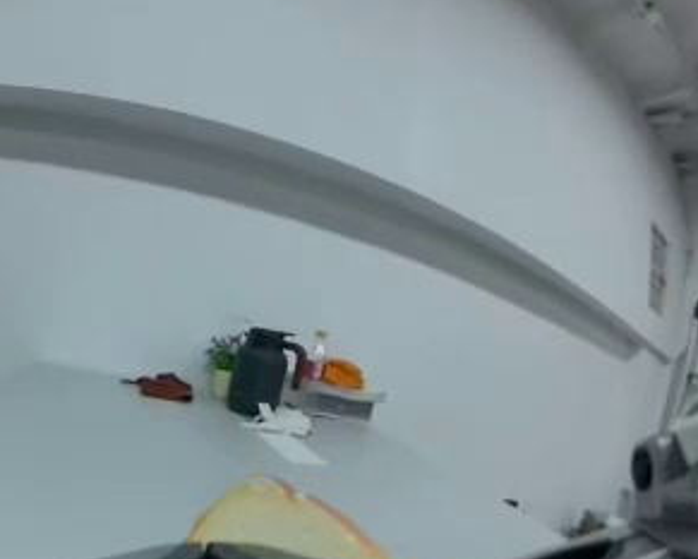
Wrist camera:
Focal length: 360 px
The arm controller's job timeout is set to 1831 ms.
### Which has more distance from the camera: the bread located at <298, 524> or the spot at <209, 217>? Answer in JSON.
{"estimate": "spot at <209, 217>"}

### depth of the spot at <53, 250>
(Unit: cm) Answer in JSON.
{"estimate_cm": 73.4}

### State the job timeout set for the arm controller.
The job timeout is set to 1831 ms.

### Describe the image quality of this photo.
The photo is soft and slightly blurry, with strong wide-angle distortion.

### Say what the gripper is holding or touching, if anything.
Possibly the pale yellow, bread-like piece

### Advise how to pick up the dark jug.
Grip it firmly by its handle and keep it upright while lifting.

